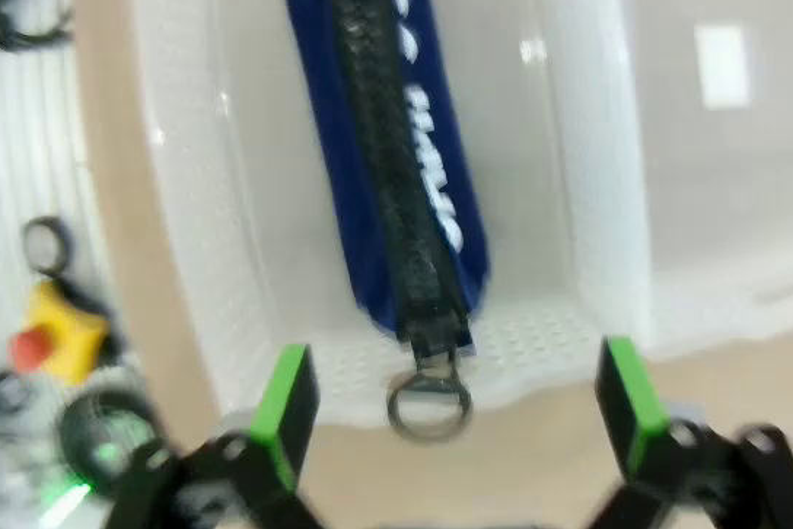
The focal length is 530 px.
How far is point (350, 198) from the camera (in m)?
0.271
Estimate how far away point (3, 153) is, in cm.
40.7
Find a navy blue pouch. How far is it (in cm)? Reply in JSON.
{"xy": [411, 232], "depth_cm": 21.5}
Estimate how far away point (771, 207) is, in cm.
31.6
